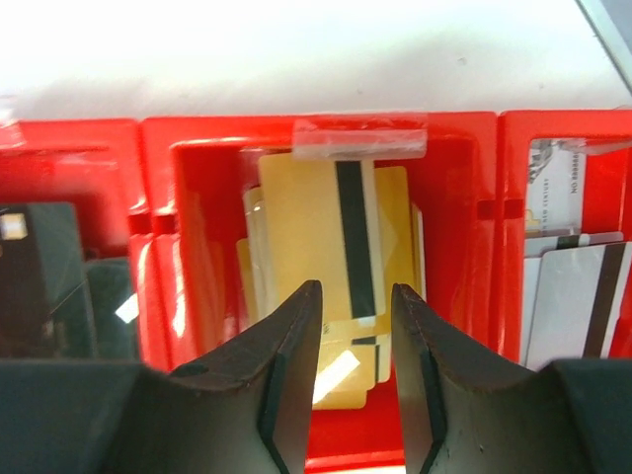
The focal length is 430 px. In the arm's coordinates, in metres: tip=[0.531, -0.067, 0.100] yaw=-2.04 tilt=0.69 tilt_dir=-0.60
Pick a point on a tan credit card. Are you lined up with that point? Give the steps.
Tan credit card: pixel (324, 239)
Going straight down, the gripper lands at: (342, 250)
Error right in the picture ≈ -0.009 m
Error up in the picture ≈ 0.006 m
Picture right, in the arm's axes = (cos(yaw), sin(yaw)) = (cos(-2.04), sin(-2.04)) = (-0.452, -0.892)
Picture up, in the arm's axes = (-sin(yaw), cos(yaw)) = (0.892, -0.452)
Move = error right × picture right + error up × picture up = -0.009 × (-0.452, -0.892) + 0.006 × (0.892, -0.452) = (0.009, 0.005) m
Target = tip + move = (0.531, -0.067) + (0.009, 0.005) = (0.540, -0.062) m
Length of the move = √(0.009² + 0.005²) = 0.010 m
Lined up (within 0.02 m)? 0.010 < 0.02, so yes
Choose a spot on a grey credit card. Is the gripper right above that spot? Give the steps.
Grey credit card: pixel (583, 278)
Going straight down, the gripper lands at: (342, 250)
Error right in the picture ≈ 0.130 m
Error up in the picture ≈ -0.019 m
Picture right, in the arm's axes = (cos(yaw), sin(yaw)) = (cos(-2.04), sin(-2.04)) = (-0.452, -0.892)
Picture up, in the arm's axes = (-sin(yaw), cos(yaw)) = (0.892, -0.452)
Move = error right × picture right + error up × picture up = 0.130 × (-0.452, -0.892) + (-0.019) × (0.892, -0.452) = (-0.076, -0.107) m
Target = tip + move = (0.531, -0.067) + (-0.076, -0.107) = (0.455, -0.174) m
Length of the move = √((-0.076)² + (-0.107)²) = 0.131 m
Lined up (within 0.02 m)? 0.131 ≥ 0.02, so no
